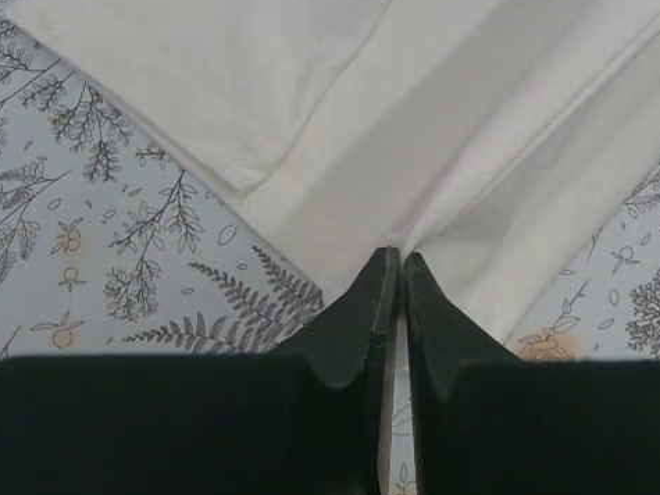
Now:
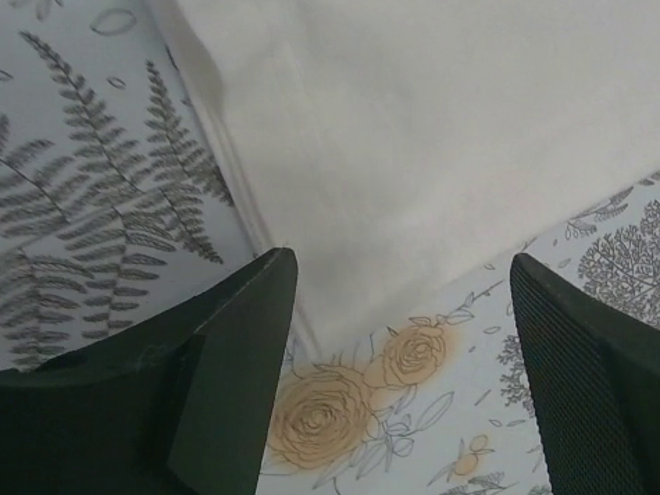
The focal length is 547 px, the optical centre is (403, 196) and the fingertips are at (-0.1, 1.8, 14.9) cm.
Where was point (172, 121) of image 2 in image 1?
[281, 274]
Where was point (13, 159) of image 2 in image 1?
[212, 334]
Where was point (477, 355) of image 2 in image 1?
[604, 351]
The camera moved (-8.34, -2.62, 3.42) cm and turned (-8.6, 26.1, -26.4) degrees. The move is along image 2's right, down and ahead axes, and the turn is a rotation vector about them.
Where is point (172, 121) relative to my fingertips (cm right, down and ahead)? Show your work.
Match in image 1: (281, 274)
Lens distortion: small
Without the rotation = (281, 274) rotated by (8.6, -26.1, 26.4) degrees = (-34, 57)
Disparity in x = -34 − 172 = -206 px
Pixels from centre = -34 − 403 = -437 px
Depth = (focal length × move right − pixels from centre × move ahead) / disparity = (547 × (-8.34) − (-437) × 3.42) / (-206) = (-4561.98 − (-1494.54)) / (-206) = -3067.44 / (-206) = 14.9 cm
Right of the camera = (x − centre x) × depth / focal length = (172 − 403) × 14.9 / 547 = -6.3 cm
Down from the camera = (y − centre y) × depth / focal length = (121 − 196) × 14.9 / 547 = -2.0 cm
From the fingertips = (right, down, depth) − fingertips = (-6.3, -2.0, 14.9) − (-0.1, 1.8, 14.9) = (-6.2, -3.8, 0.0) cm
Between the fingers? no
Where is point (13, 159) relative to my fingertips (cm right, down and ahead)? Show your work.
Match in image 1: (212, 334)
Lens distortion: small
Without the rotation = (212, 334) rotated by (8.6, -26.1, 26.4) degrees = (-177, 82)
Disparity in x = -177 − 13 = -190 px
Pixels from centre = -177 − 403 = -580 px
Depth = (focal length × move right − pixels from centre × move ahead) / disparity = (547 × (-8.34) − (-580) × 3.42) / (-190) = (-4561.98 − (-1983.6)) / (-190) = -2578.38 / (-190) = 13.6 cm
Right of the camera = (x − centre x) × depth / focal length = (13 − 403) × 13.6 / 547 = -9.7 cm
Down from the camera = (y − centre y) × depth / focal length = (159 − 196) × 13.6 / 547 = -0.9 cm
From the fingertips = (right, down, depth) − fingertips = (-9.7, -0.9, 13.6) − (-0.1, 1.8, 14.9) = (-9.6, -2.7, -1.3) cm
Between the fingers? no
